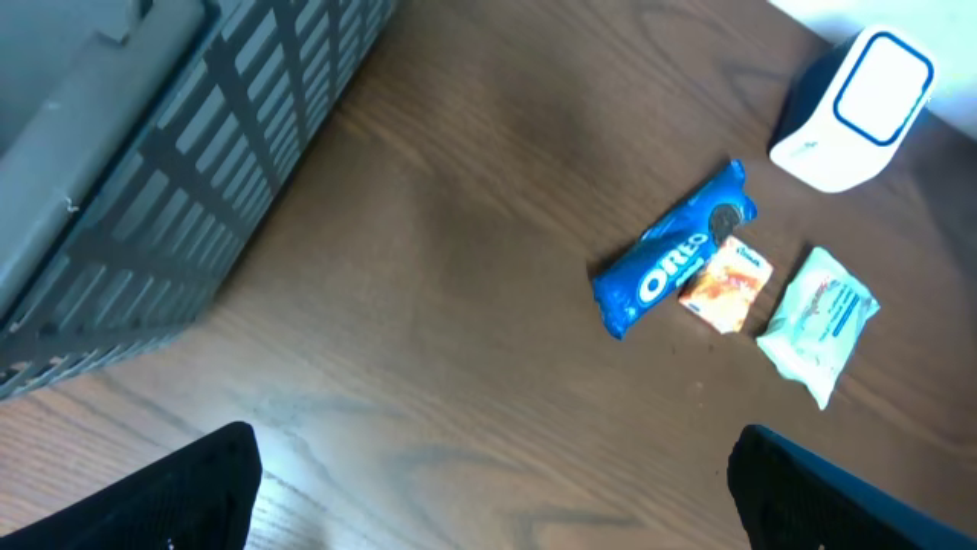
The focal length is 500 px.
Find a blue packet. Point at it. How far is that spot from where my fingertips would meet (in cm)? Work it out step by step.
Where the fingertips would meet: at (486, 451), depth ~ 9.5 cm
Blue packet: at (677, 245), depth ~ 41.2 cm
Ahead = object depth - fingertip depth = 41.2 - 9.5 = 31.7 cm
Right of the fingertips ~ 15.5 cm
Down from the fingertips ~ -6.0 cm
Straight-line distance = sqrt(ahead**2 + right**2 + down**2) = sqrt(31.7**2 + 15.5**2 + (-6.0)**2) = 35.8 cm
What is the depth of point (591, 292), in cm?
42.7
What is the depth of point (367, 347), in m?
0.38
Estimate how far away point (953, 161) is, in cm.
55.1
